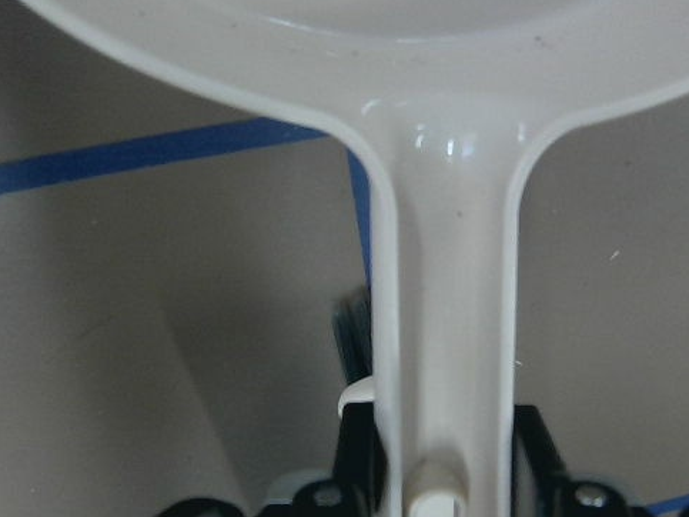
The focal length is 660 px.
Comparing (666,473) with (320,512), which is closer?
(320,512)

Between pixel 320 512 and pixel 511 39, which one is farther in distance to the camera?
pixel 511 39

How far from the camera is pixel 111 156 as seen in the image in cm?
21.7

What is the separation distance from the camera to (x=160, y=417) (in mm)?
259

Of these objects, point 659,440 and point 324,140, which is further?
point 659,440

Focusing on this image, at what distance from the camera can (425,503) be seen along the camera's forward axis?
14.9 centimetres

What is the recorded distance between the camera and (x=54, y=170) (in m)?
0.217

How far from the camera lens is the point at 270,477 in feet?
0.908

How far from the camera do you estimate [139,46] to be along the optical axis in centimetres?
12.9

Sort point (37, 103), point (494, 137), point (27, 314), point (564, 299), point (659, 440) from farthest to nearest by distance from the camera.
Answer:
point (659, 440)
point (564, 299)
point (27, 314)
point (37, 103)
point (494, 137)

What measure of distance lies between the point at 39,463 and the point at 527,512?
20.5 centimetres

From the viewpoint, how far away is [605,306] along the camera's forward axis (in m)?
0.266

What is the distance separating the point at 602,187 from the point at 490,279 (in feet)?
0.409

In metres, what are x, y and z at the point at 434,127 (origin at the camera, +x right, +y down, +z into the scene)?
(0.020, -0.029, 0.146)

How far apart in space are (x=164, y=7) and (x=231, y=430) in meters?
0.169

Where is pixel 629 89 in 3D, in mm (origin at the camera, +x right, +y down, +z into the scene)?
(64, -38, 144)

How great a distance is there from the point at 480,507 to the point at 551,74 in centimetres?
10.2

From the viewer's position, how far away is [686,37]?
5.76 inches

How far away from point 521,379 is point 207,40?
0.631 feet

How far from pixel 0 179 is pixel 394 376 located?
14.8 cm

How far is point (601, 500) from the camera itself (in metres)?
0.107

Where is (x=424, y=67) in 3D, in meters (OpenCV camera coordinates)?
(0.019, -0.045, 0.156)

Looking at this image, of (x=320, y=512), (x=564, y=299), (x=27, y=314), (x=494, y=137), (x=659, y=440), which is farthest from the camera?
(x=659, y=440)
